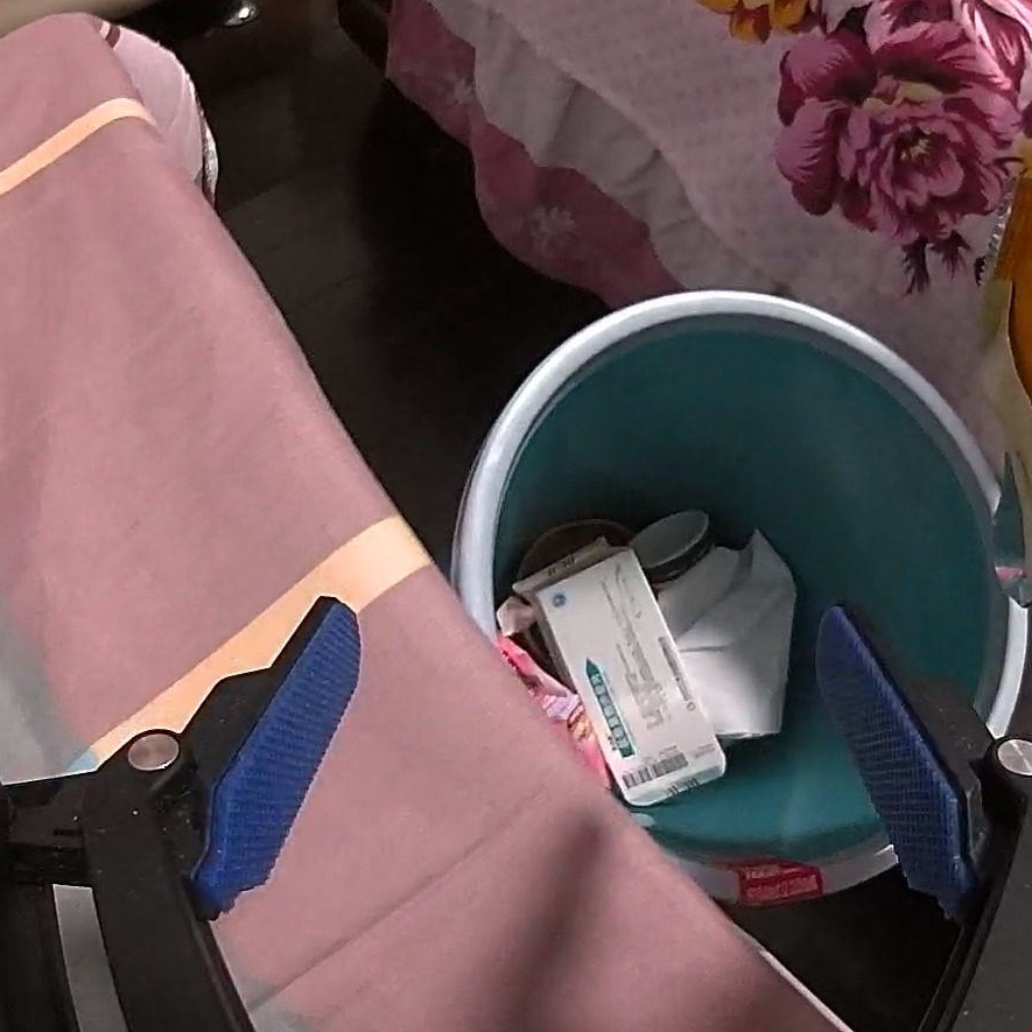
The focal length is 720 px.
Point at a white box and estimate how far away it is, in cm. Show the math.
Position in the image: (633, 673)
Edge pixels: (581, 700), (678, 649)
Span in the image = √((678 − 581)² + (700 − 649)²) = 110 px
Physical span ≈ 5.8 cm
Distance from the camera = focal length × physical span / span in the image = 720 × 5.8 / 110 = 38.0 cm
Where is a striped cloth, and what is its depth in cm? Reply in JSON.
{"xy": [21, 428], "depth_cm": 15.7}
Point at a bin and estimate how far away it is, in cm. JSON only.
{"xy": [488, 486], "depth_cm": 22.9}
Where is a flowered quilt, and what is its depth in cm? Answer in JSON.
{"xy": [896, 78], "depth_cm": 26.6}
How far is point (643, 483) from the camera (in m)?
0.41
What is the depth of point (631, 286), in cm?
54.7
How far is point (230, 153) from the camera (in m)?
0.87
